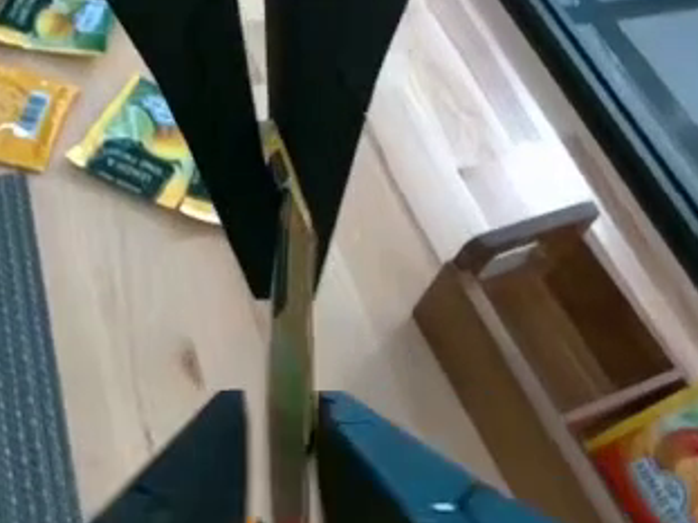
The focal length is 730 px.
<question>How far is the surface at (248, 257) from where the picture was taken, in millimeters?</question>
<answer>117 millimeters or so.</answer>
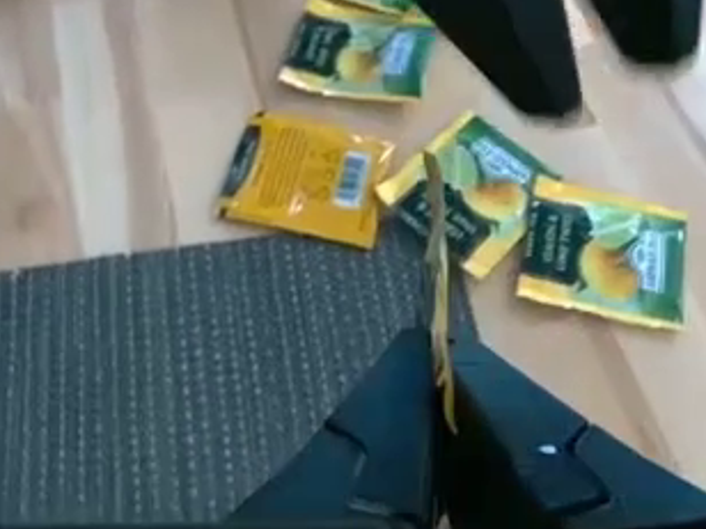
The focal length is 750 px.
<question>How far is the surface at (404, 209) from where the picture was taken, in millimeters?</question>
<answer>353 millimeters or so.</answer>
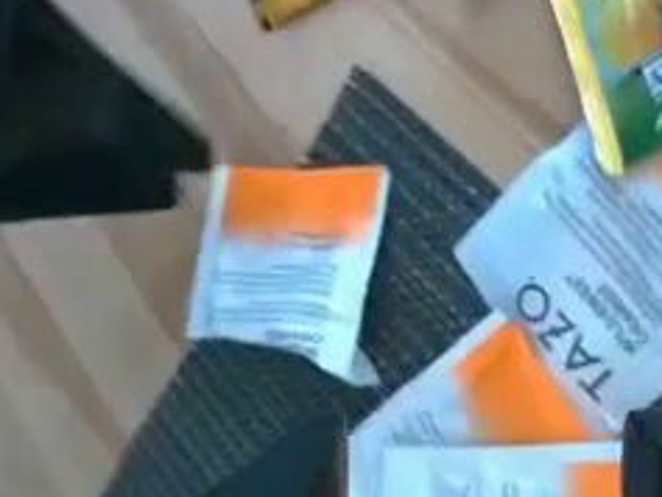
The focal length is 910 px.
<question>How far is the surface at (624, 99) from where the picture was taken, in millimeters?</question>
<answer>213 millimeters or so.</answer>
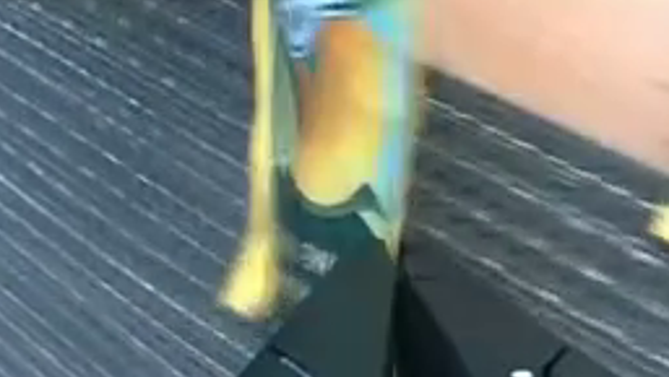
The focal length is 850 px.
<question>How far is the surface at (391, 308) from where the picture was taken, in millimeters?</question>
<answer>87 millimeters or so.</answer>
